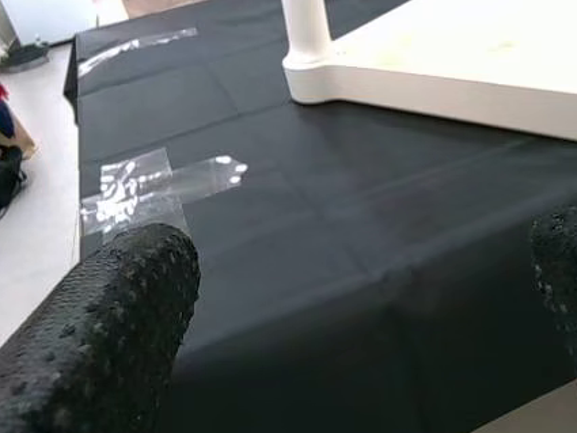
**Question:** Please tell me the depth of the spot at 239,202 as seen from the camera. Measure in mm.
**Answer:** about 367 millimetres

**Question:** Give me the range from the camera to the spot at 493,26. Measure in mm.
**Answer:** about 525 millimetres

**Question:** which is nearer, the spot at 526,197 or the spot at 202,3
**Answer:** the spot at 526,197

**Question:** What's the z-distance of the spot at 383,285 from the camera (mm)?
**Answer:** about 273 millimetres

